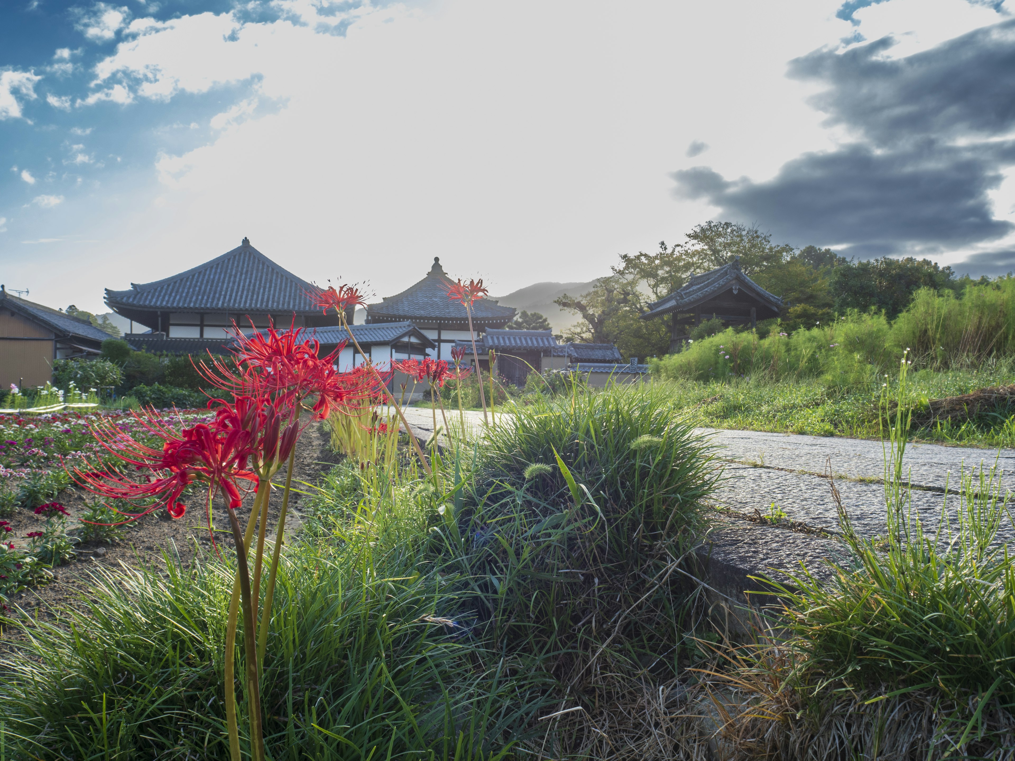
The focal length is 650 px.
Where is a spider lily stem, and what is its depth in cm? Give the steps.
Position in the image: (275, 562)
Edges: (259, 662), (293, 446)
Size in pixels = sqrt((293 - 259)^2 + (662 - 446)^2) = 219 px
True size ≈ 24.6 cm
Depth = focal length * true size / size in pixels = 650 * 24.6 / 219 = 73.0 cm
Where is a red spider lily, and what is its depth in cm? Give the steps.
Position in the image: (178, 462)
Edges: (76, 480), (253, 450)
Size in pixels = sqrt((253 - 76)^2 + (480 - 450)^2) = 180 px
True size ≈ 18.1 cm
Depth = focal length * true size / size in pixels = 650 * 18.1 / 180 = 65.4 cm
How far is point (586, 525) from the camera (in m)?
1.241
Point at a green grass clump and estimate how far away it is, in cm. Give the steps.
Position in the image: (584, 531)
Edges: (568, 683), (599, 394)
Size in pixels = sqrt((599 - 568)^2 + (683 - 394)^2) = 291 px
True size ≈ 55.8 cm
Depth = focal length * true size / size in pixels = 650 * 55.8 / 291 = 124.6 cm
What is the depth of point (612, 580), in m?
1.222
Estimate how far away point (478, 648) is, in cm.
109.7
